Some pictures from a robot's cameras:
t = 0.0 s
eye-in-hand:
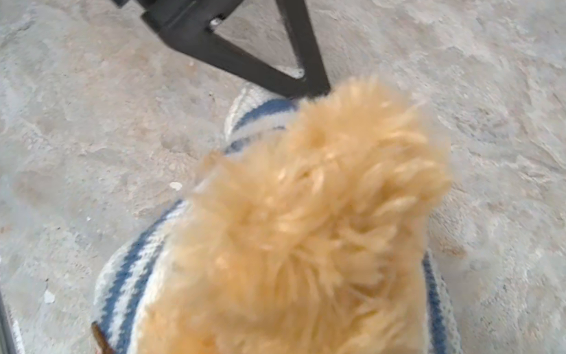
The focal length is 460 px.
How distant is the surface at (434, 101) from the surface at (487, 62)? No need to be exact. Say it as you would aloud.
Four inches.
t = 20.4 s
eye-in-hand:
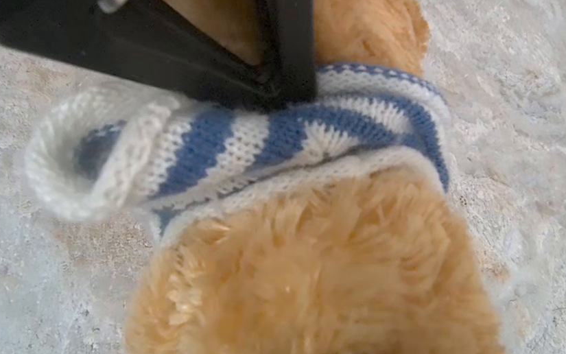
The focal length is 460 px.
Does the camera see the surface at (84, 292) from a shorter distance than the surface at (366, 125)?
No.
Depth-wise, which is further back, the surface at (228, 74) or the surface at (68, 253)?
The surface at (68, 253).
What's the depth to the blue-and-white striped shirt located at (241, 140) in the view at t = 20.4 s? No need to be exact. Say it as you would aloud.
Four inches.
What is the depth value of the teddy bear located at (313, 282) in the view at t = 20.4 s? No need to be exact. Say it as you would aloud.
Four inches.
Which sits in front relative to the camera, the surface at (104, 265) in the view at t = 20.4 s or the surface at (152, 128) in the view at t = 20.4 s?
The surface at (152, 128) in the view at t = 20.4 s.
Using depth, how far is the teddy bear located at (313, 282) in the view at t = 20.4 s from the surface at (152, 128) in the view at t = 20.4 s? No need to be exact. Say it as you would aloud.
Two inches.
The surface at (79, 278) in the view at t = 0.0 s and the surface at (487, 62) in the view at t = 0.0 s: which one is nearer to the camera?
The surface at (79, 278) in the view at t = 0.0 s.
